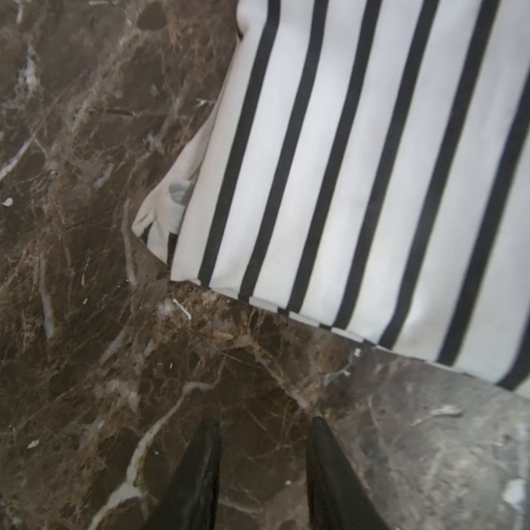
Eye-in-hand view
Prompt: Along the tool's pointing axis, how far past the tip is the striped cloth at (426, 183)?
Response: 45mm

Prompt: I need to line up with the striped cloth. How far sideways?
Response: right 59mm

Prompt: For the gripper to line up with the striped cloth, what vertical move in the gripper frame is needed?
Response: up 64mm

